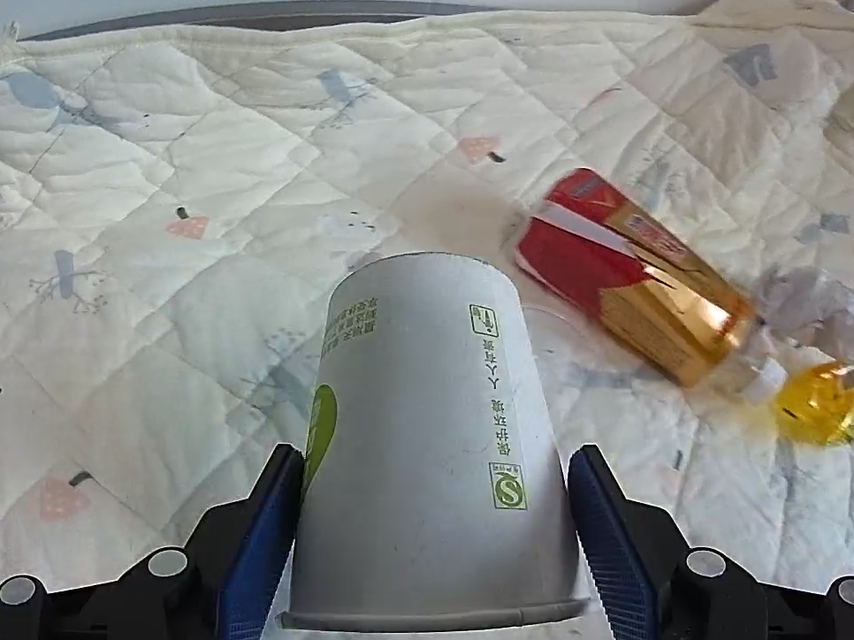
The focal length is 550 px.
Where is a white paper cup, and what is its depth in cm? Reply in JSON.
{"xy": [435, 517], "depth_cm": 9.4}
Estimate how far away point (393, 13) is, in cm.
31.8
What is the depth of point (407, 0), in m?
0.331
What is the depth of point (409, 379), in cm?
11.3
